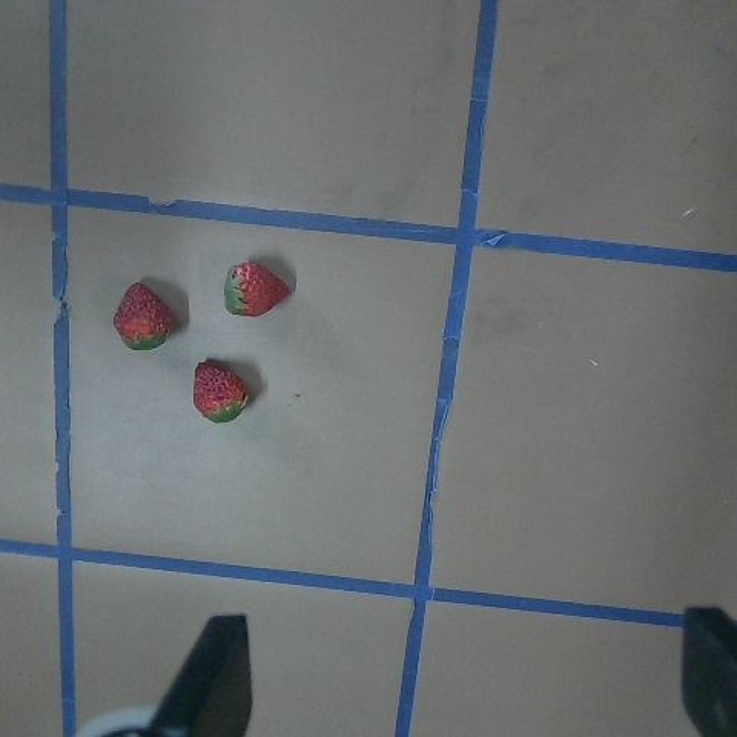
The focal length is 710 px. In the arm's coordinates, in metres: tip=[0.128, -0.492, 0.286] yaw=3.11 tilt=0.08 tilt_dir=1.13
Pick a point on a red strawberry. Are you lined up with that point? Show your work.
Red strawberry: at (254, 290)
Going straight down, the gripper lands at: (446, 380)
Offset right in the image ≈ -0.109 m
Offset up in the image ≈ 0.060 m
Image right, in the arm's axes = (cos(yaw), sin(yaw)) = (cos(3.11), sin(3.11)) = (-1.000, 0.032)
Image up, in the arm's axes = (-sin(yaw), cos(yaw)) = (-0.032, -1.000)
Move = offset right × image right + offset up × image up = -0.109 × (-1.000, 0.032) + 0.060 × (-0.032, -1.000) = (0.107, -0.063) m
Target = tip + move = (0.128, -0.492) + (0.107, -0.063) = (0.235, -0.555) m
Distance to move = √(0.107² + (-0.063)²) = 0.124 m
Lined up (within 0.02 m)? 0.124 ≥ 0.02, so no
